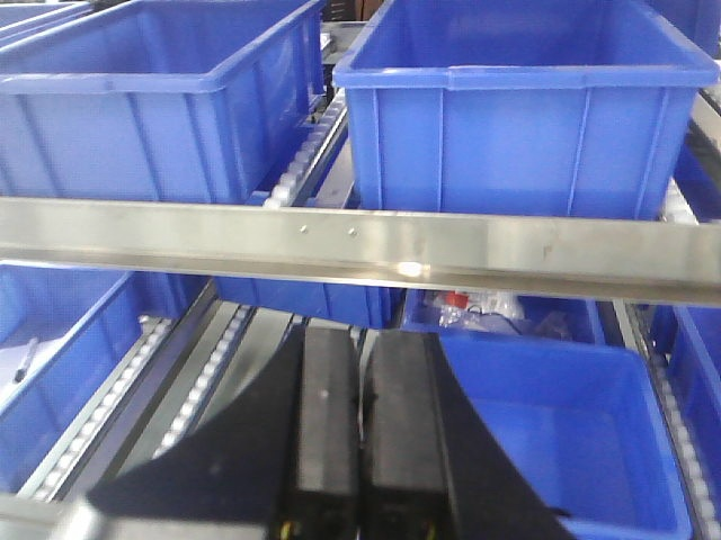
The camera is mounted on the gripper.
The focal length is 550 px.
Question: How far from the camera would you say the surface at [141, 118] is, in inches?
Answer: Estimated at 25.1 in.

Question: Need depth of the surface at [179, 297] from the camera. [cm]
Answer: About 120.1 cm.

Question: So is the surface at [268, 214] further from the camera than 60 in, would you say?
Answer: No

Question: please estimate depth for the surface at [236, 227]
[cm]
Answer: I'd say 66.0 cm.

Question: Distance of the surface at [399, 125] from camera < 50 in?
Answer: Yes

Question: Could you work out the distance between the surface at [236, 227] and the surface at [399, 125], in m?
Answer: 0.227 m or so.

